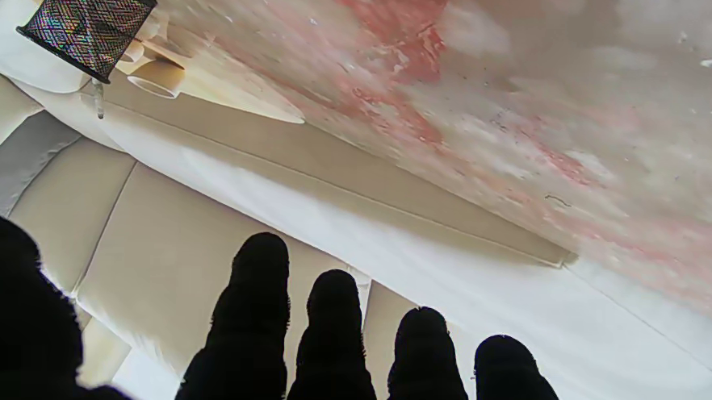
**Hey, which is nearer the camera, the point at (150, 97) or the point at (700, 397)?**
The point at (700, 397)

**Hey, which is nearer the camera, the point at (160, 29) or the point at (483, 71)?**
The point at (483, 71)

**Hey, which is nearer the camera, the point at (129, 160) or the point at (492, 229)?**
The point at (492, 229)

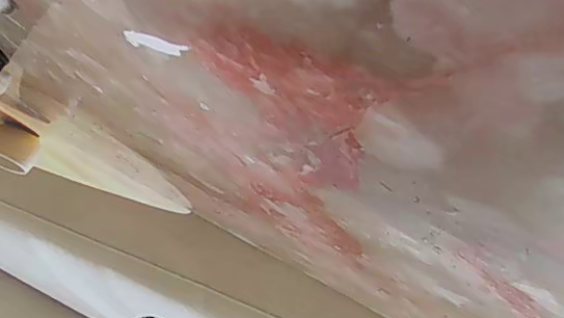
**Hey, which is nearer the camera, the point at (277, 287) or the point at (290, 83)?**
The point at (290, 83)

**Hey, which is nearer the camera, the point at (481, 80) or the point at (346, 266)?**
The point at (481, 80)

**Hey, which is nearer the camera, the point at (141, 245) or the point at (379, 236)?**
The point at (379, 236)

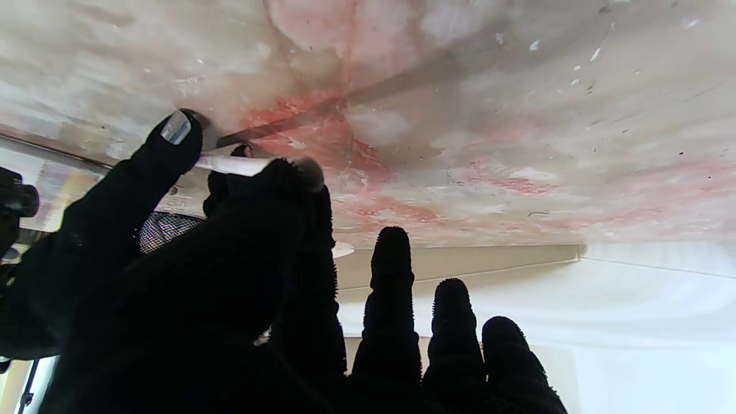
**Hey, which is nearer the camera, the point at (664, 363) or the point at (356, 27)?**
The point at (356, 27)

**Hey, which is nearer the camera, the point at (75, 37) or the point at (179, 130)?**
The point at (75, 37)

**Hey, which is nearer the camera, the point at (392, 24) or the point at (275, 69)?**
The point at (392, 24)

